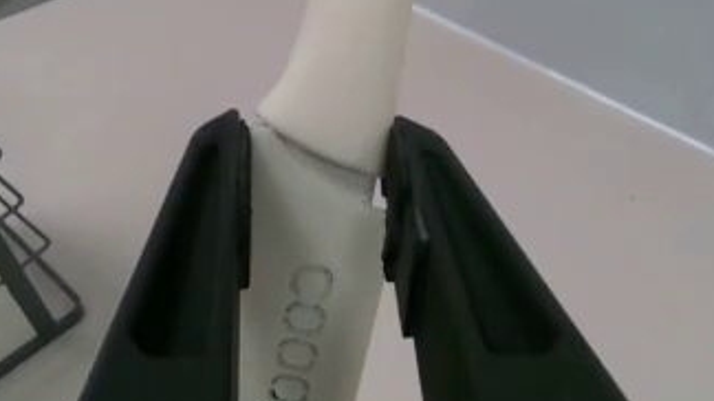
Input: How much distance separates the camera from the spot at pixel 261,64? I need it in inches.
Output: Approximately 22.2 inches
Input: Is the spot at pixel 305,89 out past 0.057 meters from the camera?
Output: Yes
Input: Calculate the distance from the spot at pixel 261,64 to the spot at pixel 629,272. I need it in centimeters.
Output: Approximately 30.3 centimeters
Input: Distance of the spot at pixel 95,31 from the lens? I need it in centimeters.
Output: Approximately 59.7 centimeters
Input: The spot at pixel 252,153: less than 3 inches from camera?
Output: No
